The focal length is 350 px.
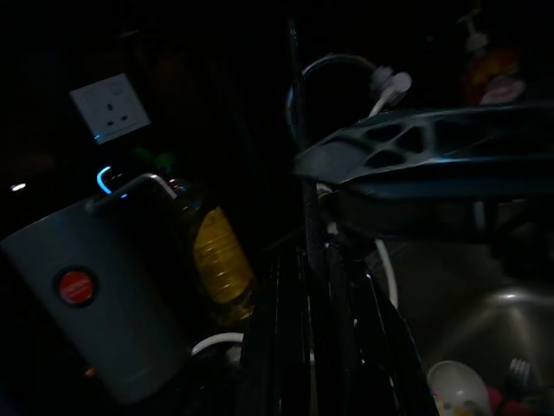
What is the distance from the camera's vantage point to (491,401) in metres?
0.44

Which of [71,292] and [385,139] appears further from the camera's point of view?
[71,292]

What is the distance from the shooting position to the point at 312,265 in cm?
8.7

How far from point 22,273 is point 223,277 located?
9.42 inches

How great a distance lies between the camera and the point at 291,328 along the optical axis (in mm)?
69

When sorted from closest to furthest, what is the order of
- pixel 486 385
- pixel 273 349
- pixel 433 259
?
pixel 273 349 → pixel 486 385 → pixel 433 259

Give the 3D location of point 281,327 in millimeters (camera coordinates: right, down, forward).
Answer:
(0, 24, 69)

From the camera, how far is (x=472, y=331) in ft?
1.84

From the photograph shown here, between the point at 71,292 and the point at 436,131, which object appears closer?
the point at 436,131

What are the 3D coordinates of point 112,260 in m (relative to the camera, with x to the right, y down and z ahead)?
(-0.190, 0.063, 0.400)

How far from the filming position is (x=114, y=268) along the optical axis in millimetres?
400

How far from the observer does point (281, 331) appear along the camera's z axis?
68 mm

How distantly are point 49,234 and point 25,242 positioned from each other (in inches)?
1.03

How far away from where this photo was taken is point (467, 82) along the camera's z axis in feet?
2.02

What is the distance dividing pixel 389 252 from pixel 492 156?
49.8cm

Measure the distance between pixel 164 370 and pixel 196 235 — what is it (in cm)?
17.7

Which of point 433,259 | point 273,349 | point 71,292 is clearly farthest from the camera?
point 433,259

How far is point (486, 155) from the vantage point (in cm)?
7.8

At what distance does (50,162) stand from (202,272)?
0.836 feet

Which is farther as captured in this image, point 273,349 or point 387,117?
point 387,117

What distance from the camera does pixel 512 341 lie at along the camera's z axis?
1.763ft

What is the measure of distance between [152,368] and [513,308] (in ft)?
1.82

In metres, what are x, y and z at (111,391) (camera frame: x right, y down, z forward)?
(-0.200, 0.221, 0.413)
